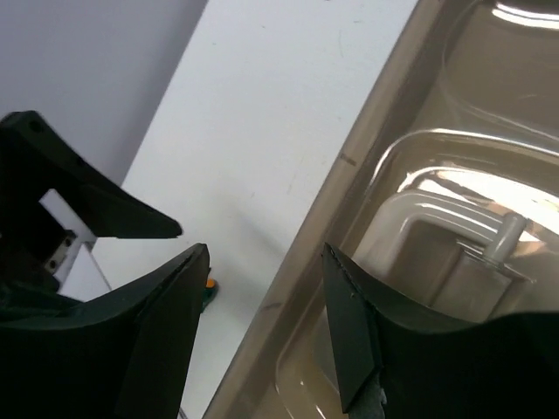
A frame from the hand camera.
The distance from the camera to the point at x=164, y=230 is 25 cm.
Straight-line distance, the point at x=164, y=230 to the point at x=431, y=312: 21 cm.
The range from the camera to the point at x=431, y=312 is 8 cm.
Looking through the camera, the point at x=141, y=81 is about 66 cm away.
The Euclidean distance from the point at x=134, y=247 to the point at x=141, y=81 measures 32 cm.
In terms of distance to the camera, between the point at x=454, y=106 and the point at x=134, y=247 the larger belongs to the point at x=134, y=247.
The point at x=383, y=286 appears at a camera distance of 10 cm.
